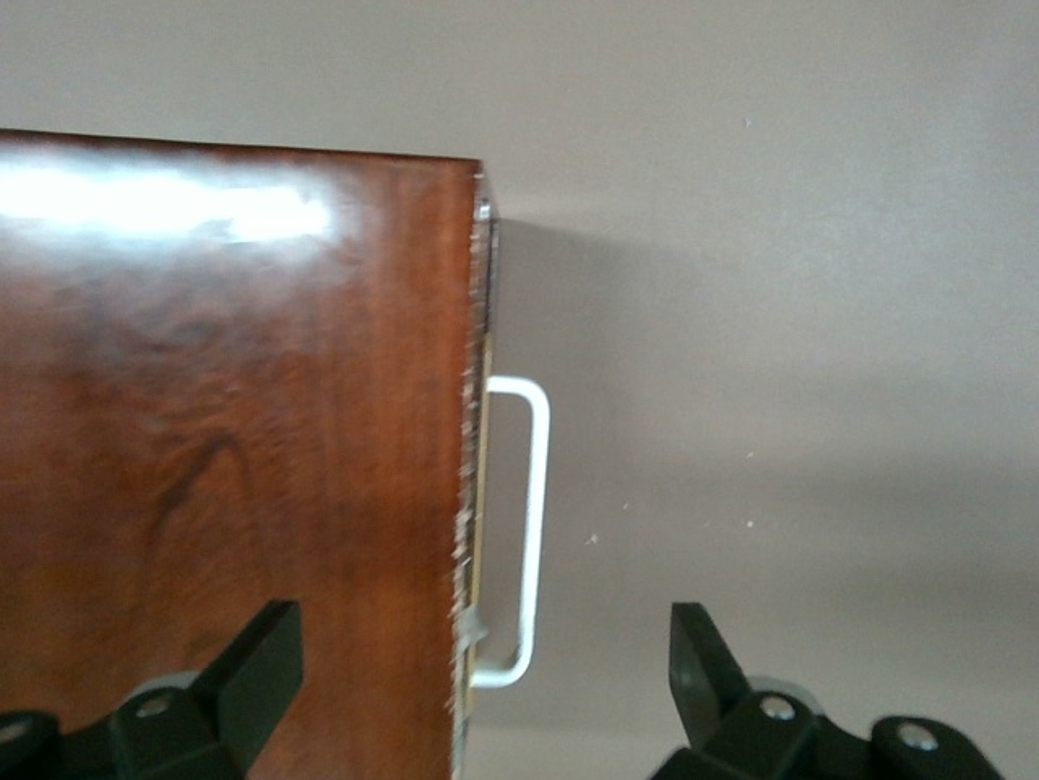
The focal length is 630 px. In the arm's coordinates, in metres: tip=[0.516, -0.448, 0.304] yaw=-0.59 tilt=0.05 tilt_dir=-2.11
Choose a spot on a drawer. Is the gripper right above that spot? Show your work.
Drawer: pixel (468, 488)
Where the gripper would land: (510, 421)
Gap right in the image: about -0.013 m
Gap up in the image: about 0.009 m (measured in the arm's xy plane; from this camera angle, the point appears below the landing spot)
Image right, in the arm's axes = (cos(yaw), sin(yaw)) = (cos(-0.59), sin(-0.59)) = (0.831, -0.556)
Image up, in the arm's axes = (-sin(yaw), cos(yaw)) = (0.556, 0.831)
Move = gap right * image right + gap up * image up = -0.013 * (0.831, -0.556) + 0.009 * (0.556, 0.831) = (-0.006, 0.015) m
New position = tip + move = (0.516, -0.448) + (-0.006, 0.015) = (0.510, -0.433) m
Length of the move = sqrt((-0.006)^2 + 0.015^2) = 0.016 m
Lined up (within 0.02 m)? 0.016 < 0.02, so yes
